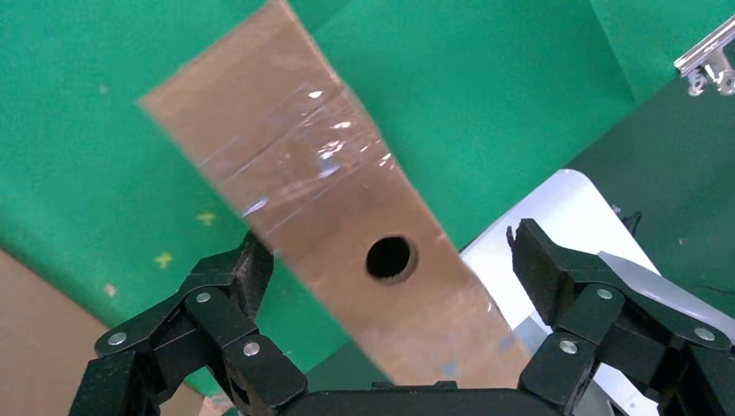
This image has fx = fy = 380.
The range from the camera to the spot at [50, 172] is 12 in.
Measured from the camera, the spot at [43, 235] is 13 in away.
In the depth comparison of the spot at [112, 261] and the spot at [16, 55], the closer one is the spot at [16, 55].
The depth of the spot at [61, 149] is 12 in.
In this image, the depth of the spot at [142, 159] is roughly 13 in.
